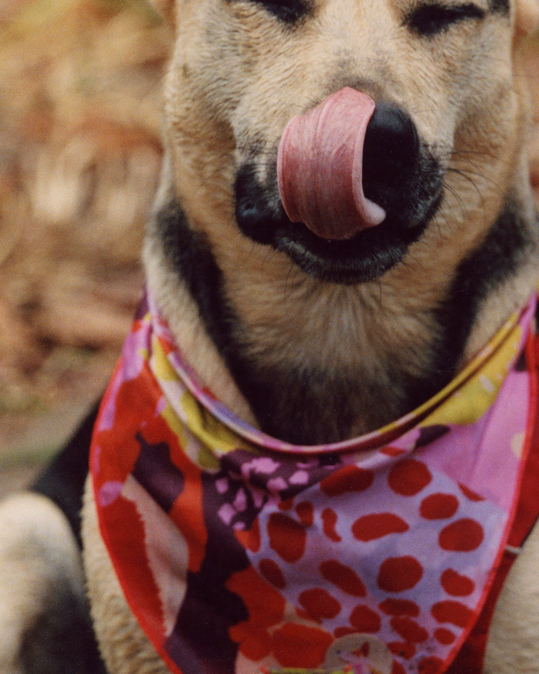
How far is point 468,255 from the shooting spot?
2.41 m

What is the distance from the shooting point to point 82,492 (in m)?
2.95

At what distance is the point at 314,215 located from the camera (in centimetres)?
206

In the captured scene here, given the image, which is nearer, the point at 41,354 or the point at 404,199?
the point at 404,199

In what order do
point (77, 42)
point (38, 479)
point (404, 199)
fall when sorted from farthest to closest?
point (77, 42)
point (38, 479)
point (404, 199)

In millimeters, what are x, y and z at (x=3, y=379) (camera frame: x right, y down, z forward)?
(-955, 155, 5266)

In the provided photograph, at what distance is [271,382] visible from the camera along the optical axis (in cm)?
246

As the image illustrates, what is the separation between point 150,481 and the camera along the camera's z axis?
240cm

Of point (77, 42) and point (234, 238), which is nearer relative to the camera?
point (234, 238)

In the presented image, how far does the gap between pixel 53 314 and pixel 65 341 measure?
160mm

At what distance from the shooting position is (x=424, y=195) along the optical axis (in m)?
2.16

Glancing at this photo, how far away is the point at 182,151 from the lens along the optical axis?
244 cm

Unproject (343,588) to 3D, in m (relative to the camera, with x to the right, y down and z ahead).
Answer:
(0.12, 0.40, 2.32)

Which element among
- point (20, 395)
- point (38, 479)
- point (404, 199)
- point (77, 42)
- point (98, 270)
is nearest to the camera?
point (404, 199)

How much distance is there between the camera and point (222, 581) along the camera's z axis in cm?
236

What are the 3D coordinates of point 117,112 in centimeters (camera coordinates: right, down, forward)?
(-75, -110, 732)

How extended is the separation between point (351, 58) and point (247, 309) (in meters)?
0.48

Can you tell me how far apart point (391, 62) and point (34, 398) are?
317 cm

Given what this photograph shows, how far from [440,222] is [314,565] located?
58cm

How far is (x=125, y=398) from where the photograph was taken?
2487 mm

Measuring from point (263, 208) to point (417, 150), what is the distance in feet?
0.84

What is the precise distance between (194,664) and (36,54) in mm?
5918

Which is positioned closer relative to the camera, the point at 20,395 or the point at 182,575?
the point at 182,575
